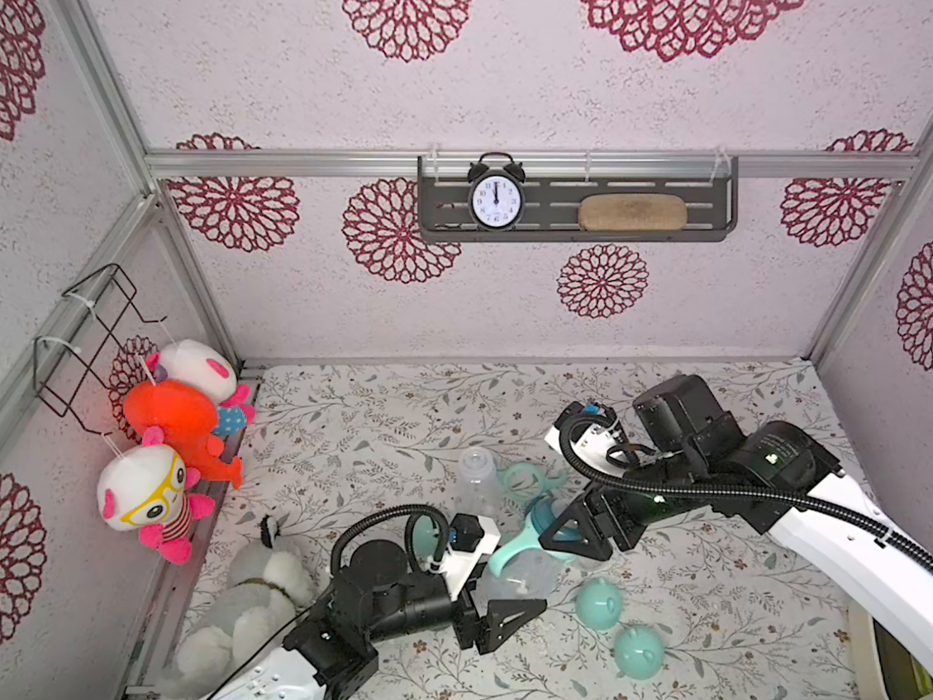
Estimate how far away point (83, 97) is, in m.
0.840
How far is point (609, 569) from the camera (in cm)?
95.4
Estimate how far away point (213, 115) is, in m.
0.901
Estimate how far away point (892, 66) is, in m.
0.856
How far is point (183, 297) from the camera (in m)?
1.110
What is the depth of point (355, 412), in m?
1.158
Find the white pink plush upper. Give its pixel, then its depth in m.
(193, 363), 0.955 m
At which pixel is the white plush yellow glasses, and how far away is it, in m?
(145, 489), 0.807 m
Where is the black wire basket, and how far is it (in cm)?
(72, 364), 76.7 cm
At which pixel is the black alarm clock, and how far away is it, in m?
(495, 193), 0.914 m
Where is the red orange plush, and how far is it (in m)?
(187, 425), 0.913 m
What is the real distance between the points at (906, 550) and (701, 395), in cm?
19.1
